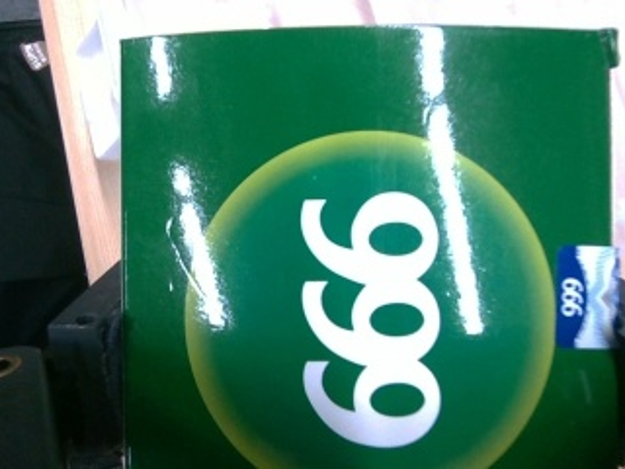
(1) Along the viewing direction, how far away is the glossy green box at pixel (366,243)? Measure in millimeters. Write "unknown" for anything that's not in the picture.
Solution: 66
